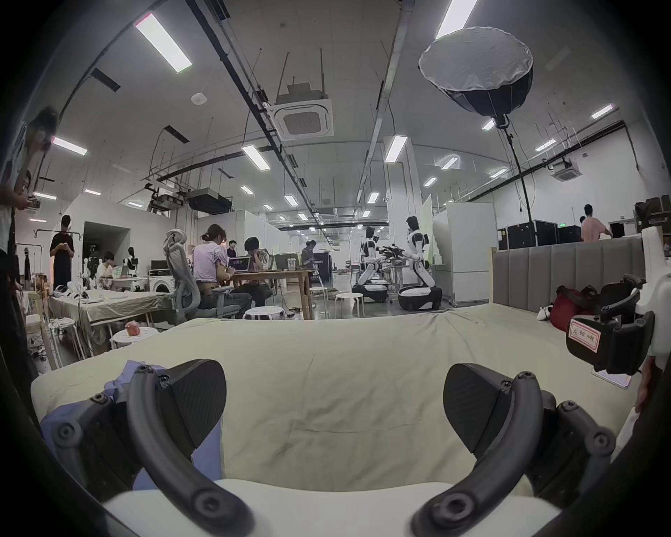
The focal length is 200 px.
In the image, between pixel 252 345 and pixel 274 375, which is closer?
pixel 274 375

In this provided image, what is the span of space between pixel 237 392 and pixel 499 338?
0.864m

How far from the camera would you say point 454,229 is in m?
2.887

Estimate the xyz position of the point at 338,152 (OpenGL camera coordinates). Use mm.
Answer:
(72, 3935, -6005)

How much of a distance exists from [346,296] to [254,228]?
5626 mm

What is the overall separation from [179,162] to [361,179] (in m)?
6.498

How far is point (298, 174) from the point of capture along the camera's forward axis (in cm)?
676.3

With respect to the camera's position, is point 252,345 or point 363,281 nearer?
point 252,345

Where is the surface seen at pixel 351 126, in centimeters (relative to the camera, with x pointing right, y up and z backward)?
(44.1, 409.6, -475.3)

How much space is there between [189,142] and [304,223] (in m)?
5.243

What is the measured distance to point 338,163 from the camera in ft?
20.618

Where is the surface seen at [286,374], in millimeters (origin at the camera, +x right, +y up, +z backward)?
(-138, -289, -490)

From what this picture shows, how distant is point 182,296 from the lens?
138.8 centimetres

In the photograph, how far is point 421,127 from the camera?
15.035 feet

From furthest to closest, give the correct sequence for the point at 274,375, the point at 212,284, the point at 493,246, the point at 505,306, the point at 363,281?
the point at 363,281
the point at 493,246
the point at 212,284
the point at 505,306
the point at 274,375

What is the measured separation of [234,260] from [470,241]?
3.536 meters

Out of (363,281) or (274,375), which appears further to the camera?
(363,281)

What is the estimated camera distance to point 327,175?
685.5 cm

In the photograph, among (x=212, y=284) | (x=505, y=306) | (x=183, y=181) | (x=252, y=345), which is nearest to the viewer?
(x=252, y=345)

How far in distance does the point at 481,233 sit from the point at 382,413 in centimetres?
353.7

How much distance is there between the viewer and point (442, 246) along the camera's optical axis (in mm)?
3303

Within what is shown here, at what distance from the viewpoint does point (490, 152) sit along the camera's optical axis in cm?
503.3

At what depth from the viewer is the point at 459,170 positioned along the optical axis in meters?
5.960
